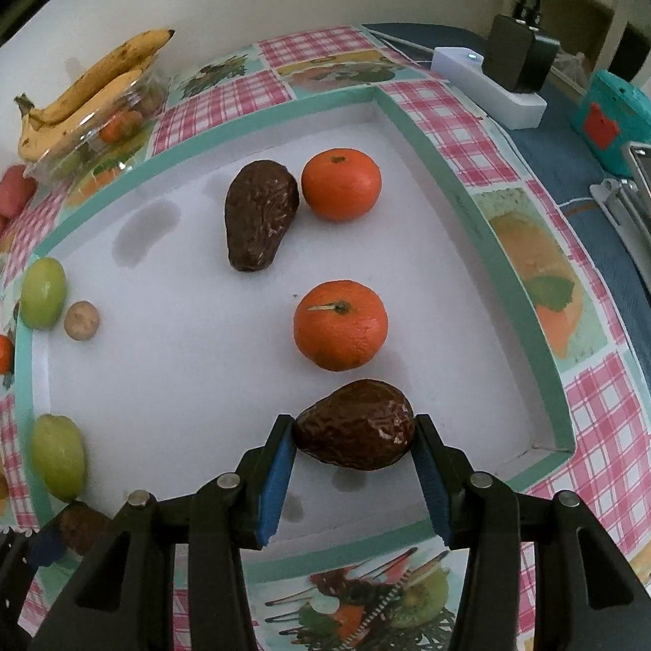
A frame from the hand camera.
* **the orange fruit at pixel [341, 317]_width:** 35 mm
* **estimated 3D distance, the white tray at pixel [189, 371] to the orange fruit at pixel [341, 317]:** 84 mm
